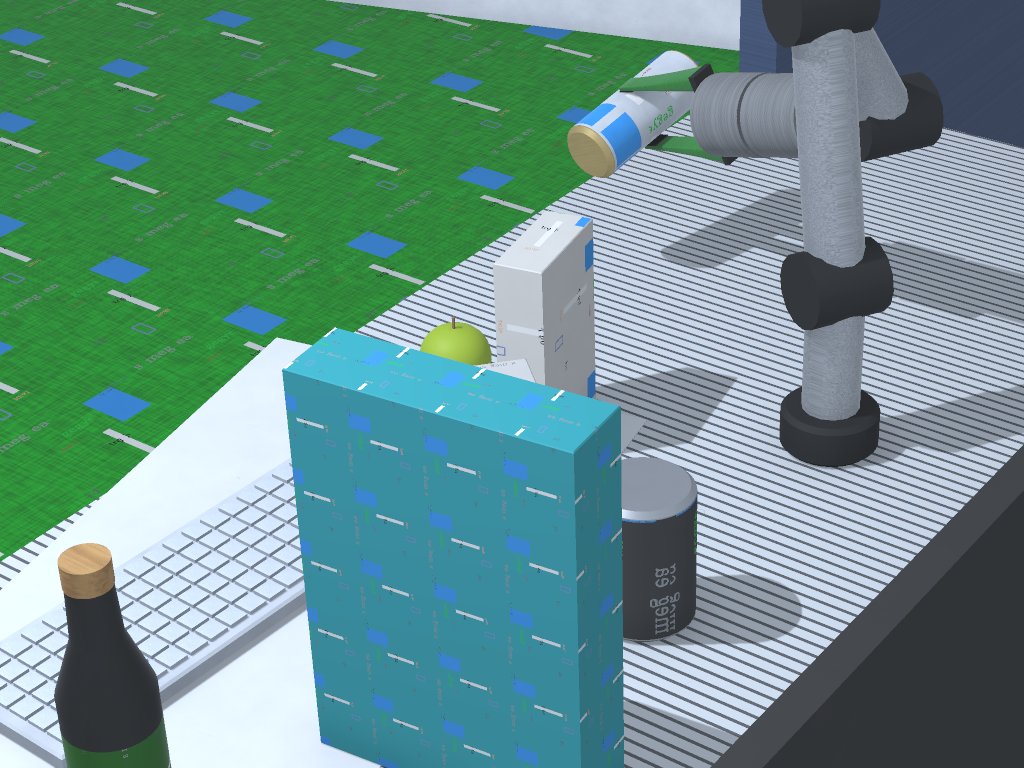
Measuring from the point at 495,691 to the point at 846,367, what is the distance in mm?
472

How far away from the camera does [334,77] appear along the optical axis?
445.6cm

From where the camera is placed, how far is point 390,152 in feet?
13.594

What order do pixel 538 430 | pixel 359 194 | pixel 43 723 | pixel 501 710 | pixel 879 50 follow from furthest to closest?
pixel 359 194 > pixel 879 50 > pixel 43 723 > pixel 501 710 > pixel 538 430

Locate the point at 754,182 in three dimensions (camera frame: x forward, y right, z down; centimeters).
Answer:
(211.1, 23.5, -19.5)

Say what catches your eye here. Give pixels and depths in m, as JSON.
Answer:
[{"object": "bottle", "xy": [104, 674], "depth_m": 1.239}, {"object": "can", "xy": [657, 548], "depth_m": 1.465}]

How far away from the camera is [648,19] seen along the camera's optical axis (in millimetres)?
4545

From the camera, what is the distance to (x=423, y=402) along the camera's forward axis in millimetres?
1243

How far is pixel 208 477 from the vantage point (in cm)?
170.3

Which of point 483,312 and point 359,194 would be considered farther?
point 359,194

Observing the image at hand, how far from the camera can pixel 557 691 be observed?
1.290 m

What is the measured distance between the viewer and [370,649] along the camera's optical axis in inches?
53.53

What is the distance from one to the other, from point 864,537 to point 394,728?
1.362ft

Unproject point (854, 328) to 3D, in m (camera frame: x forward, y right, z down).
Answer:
(1.641, 0.258, -0.042)

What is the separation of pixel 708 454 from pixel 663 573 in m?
0.247

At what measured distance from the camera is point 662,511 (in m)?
1.454

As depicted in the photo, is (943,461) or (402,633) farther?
(943,461)

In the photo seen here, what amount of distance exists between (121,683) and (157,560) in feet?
1.125
